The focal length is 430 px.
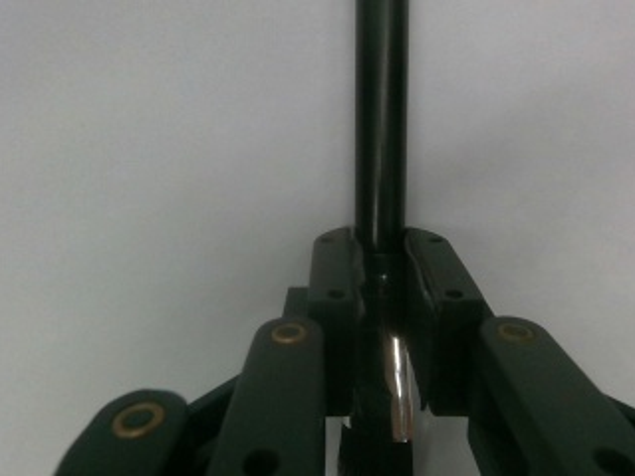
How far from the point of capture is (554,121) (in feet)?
0.336

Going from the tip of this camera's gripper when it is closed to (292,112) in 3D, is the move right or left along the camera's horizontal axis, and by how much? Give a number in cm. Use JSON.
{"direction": "left", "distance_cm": 2.1}

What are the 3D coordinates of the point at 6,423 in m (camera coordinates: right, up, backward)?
(-0.080, -0.048, -0.113)

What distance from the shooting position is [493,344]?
65 mm

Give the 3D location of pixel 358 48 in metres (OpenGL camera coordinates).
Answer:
(0.008, 0.037, -0.082)

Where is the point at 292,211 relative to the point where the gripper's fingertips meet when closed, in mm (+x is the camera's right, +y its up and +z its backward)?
(-22, 13, 6)

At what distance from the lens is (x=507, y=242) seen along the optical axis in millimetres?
107

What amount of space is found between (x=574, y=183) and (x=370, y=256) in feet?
0.199

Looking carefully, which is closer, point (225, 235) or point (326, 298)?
point (326, 298)

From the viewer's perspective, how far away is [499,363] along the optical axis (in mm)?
61

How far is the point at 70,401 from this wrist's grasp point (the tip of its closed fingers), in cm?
8.7

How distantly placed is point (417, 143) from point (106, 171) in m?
0.075

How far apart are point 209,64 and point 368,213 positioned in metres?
0.053

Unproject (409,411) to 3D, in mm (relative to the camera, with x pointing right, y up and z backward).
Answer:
(19, -35, -86)

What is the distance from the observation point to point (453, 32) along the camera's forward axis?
0.328 feet

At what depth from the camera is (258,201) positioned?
105 millimetres

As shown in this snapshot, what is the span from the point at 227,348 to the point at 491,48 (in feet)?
0.322

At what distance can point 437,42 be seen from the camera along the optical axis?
100 mm

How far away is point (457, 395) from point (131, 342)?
0.080 metres

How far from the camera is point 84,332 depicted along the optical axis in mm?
110

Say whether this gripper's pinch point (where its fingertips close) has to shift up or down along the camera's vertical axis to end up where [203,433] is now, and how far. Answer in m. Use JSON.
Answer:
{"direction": "down", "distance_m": 0.022}

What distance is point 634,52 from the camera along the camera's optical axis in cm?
10.0

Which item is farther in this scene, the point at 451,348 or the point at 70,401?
the point at 70,401

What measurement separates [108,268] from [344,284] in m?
0.066

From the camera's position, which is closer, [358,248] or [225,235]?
[358,248]
